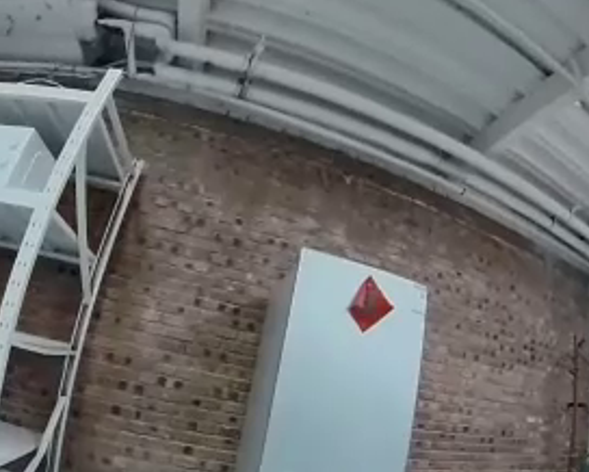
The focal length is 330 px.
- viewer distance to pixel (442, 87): 77 in
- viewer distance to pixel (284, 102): 71 in
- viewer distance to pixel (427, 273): 78 in
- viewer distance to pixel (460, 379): 69 in
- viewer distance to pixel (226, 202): 70 in
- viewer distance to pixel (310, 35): 73 in
